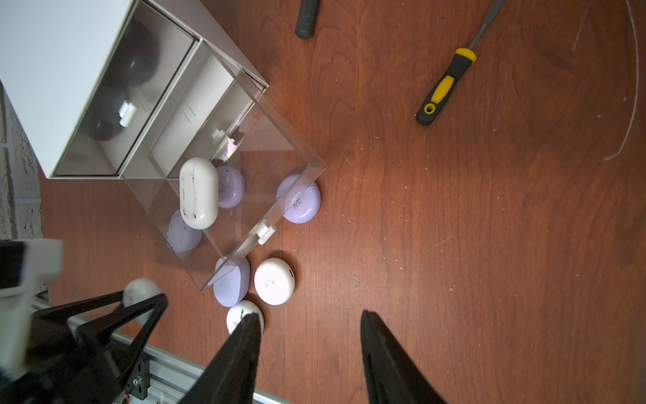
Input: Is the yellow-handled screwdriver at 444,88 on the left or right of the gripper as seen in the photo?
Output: right
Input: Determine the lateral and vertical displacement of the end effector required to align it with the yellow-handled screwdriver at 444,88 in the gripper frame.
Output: right: 108 mm, then up: 80 mm
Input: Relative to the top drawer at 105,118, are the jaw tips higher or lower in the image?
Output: lower
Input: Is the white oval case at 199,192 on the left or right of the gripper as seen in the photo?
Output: left
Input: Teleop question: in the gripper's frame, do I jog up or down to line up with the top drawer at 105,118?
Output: up
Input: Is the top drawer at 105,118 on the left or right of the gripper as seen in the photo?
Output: left
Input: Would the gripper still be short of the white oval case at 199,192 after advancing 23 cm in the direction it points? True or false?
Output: false
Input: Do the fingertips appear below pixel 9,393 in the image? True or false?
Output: false
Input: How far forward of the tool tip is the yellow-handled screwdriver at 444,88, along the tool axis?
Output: 145 mm
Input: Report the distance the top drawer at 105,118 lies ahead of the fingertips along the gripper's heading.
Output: 116 mm
